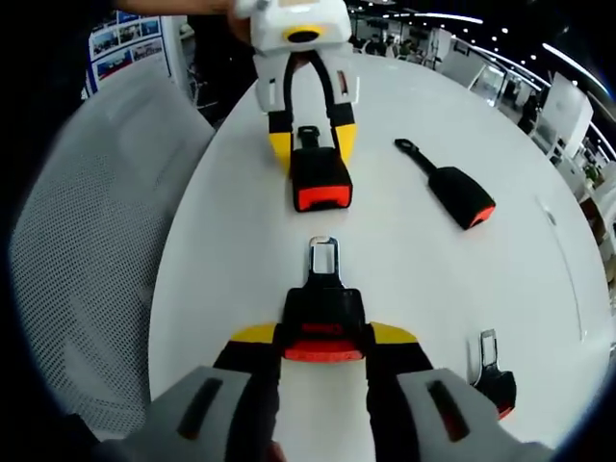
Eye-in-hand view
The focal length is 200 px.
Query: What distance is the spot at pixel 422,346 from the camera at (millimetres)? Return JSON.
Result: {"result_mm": 115}
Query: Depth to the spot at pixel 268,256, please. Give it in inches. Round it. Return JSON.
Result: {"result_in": 6}
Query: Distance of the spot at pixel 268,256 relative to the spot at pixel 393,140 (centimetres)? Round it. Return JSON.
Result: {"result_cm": 23}
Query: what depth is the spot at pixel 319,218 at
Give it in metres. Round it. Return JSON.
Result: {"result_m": 0.18}
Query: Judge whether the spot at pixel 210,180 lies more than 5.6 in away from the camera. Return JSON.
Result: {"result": true}
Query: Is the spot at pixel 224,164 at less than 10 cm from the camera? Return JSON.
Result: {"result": false}
